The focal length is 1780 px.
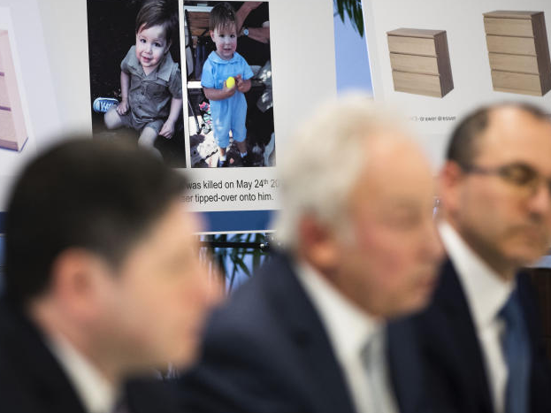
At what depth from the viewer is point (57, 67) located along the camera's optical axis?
6.30 metres

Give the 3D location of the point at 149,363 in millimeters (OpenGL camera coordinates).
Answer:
(-125, -154, -1757)

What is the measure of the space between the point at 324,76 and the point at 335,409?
15.3ft

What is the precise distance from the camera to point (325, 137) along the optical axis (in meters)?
2.33

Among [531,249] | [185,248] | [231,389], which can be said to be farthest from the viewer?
[531,249]

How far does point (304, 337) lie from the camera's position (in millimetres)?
2291

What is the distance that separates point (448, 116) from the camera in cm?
670

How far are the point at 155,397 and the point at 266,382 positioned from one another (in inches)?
6.1

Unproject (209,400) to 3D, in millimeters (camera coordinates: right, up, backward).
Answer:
(-84, -246, -2265)

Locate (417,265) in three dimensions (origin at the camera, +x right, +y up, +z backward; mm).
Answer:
(187, -78, -2351)

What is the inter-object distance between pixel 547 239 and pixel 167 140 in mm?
3389

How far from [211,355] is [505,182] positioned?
43.4 inches

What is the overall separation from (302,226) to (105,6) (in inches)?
166

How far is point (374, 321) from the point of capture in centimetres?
245

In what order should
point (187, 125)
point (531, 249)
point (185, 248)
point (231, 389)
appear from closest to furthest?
point (185, 248) < point (231, 389) < point (531, 249) < point (187, 125)

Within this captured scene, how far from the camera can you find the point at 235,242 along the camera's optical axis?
7145 millimetres

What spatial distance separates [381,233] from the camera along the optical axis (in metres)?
2.30

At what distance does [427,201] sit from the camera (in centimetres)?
240

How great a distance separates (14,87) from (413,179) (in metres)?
3.89

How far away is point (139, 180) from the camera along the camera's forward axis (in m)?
1.70

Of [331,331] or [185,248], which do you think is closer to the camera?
[185,248]

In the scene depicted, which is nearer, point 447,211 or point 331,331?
point 331,331
